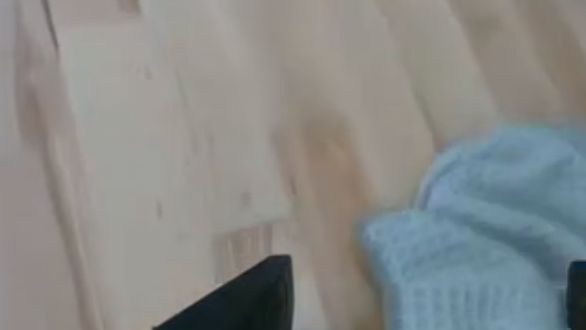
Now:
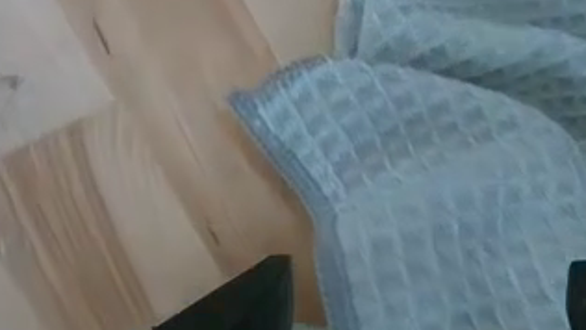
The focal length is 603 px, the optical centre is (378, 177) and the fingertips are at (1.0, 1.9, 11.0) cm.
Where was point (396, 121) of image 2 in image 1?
[440, 246]
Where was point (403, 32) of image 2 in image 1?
[451, 203]
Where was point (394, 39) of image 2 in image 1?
[446, 206]
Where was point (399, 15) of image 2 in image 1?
[451, 194]
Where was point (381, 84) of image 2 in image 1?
[434, 225]
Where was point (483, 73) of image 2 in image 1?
[493, 231]
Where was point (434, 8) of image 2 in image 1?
[471, 193]
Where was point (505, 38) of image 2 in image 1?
[509, 214]
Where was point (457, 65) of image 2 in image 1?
[479, 224]
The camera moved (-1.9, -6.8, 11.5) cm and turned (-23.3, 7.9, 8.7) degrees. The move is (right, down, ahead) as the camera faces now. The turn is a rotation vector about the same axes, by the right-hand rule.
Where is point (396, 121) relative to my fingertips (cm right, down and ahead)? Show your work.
Same point in image 1: (440, 246)
Lens distortion: small
Without the rotation = (440, 246) rotated by (23.3, -7.9, -8.7) degrees = (347, -8)
Parallax in y = -8 − 121 = -129 px
Pixels from centre = -8 − 177 = -185 px
Depth = (focal length × move down − pixels from centre × move ahead) ÷ parallax = (603 × (-6.8) − (-185) × 11.5) ÷ (-129) = (-4100.4 − (-2127.5)) ÷ (-129) = -1972.9 ÷ (-129) = 15.3 cm
Right of the camera = (x − centre x) × depth ÷ focal length = (396 − 378) × 15.3 ÷ 603 = 0.5 cm
Down from the camera = (y − centre y) × depth ÷ focal length = (121 − 177) × 15.3 ÷ 603 = -1.4 cm
Offset = (right, down, depth) − fingertips = (0.5, -1.4, 15.3) − (1.0, 1.9, 11.0) = (-0.5, -3.3, 4.3) cm
Between the fingers? no
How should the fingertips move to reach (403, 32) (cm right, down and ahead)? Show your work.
Same point in image 1: (451, 203)
Lens distortion: small
Without the rotation = (451, 203) rotated by (23.3, -7.9, -8.7) degrees = (352, -57)
Parallax in y = -57 − 32 = -89 px
Pixels from centre = -57 − 177 = -234 px
Depth = (focal length × move down − pixels from centre × move ahead) ÷ parallax = (603 × (-6.8) − (-234) × 11.5) ÷ (-89) = (-4100.4 − (-2691)) ÷ (-89) = -1409.4 ÷ (-89) = 15.8 cm
Right of the camera = (x − centre x) × depth ÷ focal length = (403 − 378) × 15.8 ÷ 603 = 0.7 cm
Down from the camera = (y − centre y) × depth ÷ focal length = (32 − 177) × 15.8 ÷ 603 = -3.8 cm
Offset = (right, down, depth) − fingertips = (0.7, -3.8, 15.8) − (1.0, 1.9, 11.0) = (-0.3, -5.7, 4.8) cm
Between the fingers? no
